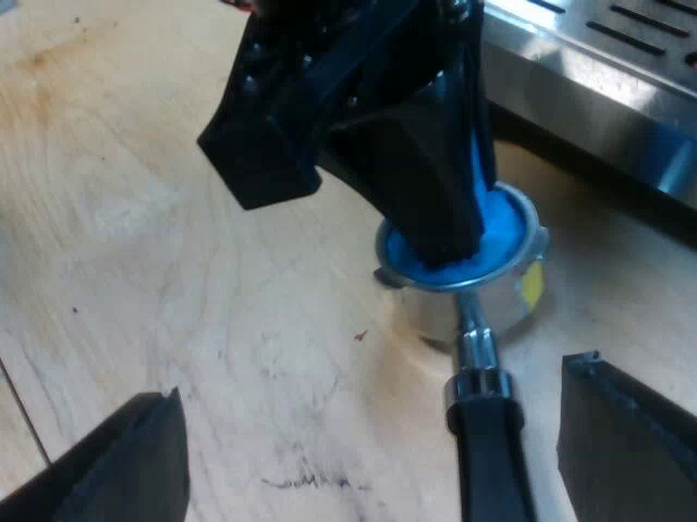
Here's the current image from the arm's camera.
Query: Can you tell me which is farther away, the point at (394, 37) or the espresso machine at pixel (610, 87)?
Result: espresso machine at pixel (610, 87)
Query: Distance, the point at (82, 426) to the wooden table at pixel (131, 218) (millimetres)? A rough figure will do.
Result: 115
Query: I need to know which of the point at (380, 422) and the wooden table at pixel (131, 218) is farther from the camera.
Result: wooden table at pixel (131, 218)
